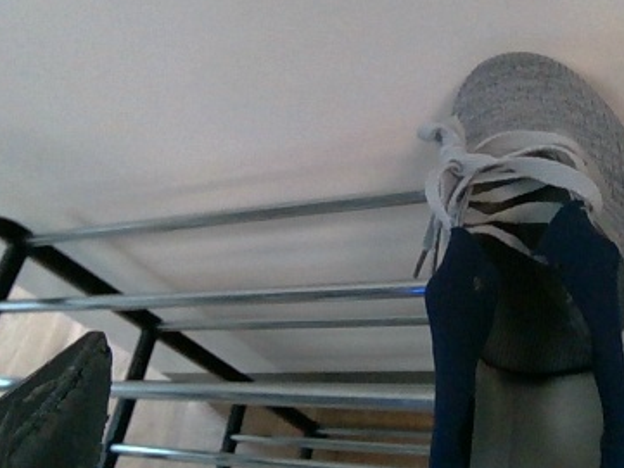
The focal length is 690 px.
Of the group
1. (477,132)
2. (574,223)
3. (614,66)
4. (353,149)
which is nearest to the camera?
(574,223)

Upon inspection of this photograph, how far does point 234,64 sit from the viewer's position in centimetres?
37.1

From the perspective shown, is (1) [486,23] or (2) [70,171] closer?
(1) [486,23]

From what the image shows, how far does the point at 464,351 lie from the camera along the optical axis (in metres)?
0.203

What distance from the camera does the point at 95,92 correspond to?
1.360 ft

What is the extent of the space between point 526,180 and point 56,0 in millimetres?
261

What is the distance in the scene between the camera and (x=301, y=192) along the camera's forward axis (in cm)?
46.5

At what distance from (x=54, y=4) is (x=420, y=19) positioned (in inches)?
7.50

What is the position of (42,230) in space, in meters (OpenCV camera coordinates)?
(-0.224, -0.003, 0.583)

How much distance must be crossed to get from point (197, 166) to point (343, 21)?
17.0cm

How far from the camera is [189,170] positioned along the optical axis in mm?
467

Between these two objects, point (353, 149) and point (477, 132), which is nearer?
point (477, 132)

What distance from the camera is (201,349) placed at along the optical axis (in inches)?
27.45

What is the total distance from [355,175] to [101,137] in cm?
16.8

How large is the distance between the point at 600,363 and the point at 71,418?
0.153 m

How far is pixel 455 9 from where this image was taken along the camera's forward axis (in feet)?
1.023

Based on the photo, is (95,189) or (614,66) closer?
(614,66)

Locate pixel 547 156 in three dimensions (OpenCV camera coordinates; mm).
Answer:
(81, -27, 233)

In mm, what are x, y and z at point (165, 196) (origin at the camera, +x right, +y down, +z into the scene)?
(-106, -28, 502)

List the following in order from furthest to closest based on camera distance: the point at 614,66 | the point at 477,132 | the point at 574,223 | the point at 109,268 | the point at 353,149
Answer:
the point at 109,268 > the point at 353,149 > the point at 614,66 > the point at 477,132 > the point at 574,223

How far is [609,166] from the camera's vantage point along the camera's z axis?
0.809 ft

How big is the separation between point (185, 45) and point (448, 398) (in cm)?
24.7

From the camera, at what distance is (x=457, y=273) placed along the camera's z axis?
21.0cm
